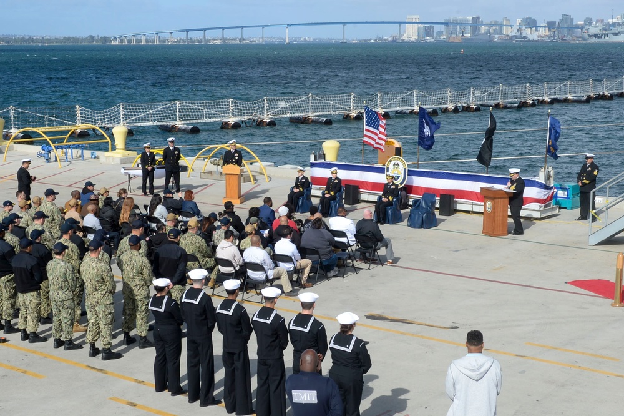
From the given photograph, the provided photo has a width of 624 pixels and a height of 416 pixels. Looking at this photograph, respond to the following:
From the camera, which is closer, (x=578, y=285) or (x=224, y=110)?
(x=578, y=285)

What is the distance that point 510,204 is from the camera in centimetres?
1856

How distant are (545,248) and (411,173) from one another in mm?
5440

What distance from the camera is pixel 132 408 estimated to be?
9555 mm

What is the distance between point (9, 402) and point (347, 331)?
454 centimetres

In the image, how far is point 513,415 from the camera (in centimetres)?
925

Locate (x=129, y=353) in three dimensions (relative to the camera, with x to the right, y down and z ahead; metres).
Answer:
(-2.65, 2.11, 11.47)

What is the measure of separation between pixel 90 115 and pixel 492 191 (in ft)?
192

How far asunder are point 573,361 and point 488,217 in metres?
7.80

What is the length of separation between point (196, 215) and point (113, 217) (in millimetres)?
1982

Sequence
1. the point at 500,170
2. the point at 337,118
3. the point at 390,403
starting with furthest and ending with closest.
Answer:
the point at 337,118 > the point at 500,170 > the point at 390,403

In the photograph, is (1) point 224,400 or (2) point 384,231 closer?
(1) point 224,400

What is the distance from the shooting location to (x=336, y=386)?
7188 millimetres

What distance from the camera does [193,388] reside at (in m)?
9.80

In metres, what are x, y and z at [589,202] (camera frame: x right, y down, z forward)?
(6.77, -0.14, 19.25)

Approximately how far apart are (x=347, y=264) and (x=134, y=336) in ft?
17.5

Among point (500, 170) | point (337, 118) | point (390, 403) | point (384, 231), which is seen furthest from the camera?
point (337, 118)

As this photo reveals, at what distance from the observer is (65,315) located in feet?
37.6

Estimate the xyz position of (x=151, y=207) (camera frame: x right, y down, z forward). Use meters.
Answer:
(-3.42, -0.01, 16.91)

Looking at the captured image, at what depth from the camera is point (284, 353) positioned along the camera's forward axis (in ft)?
37.0

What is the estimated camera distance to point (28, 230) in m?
13.9

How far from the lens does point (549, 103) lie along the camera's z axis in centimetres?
7706

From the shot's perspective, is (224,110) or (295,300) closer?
(295,300)
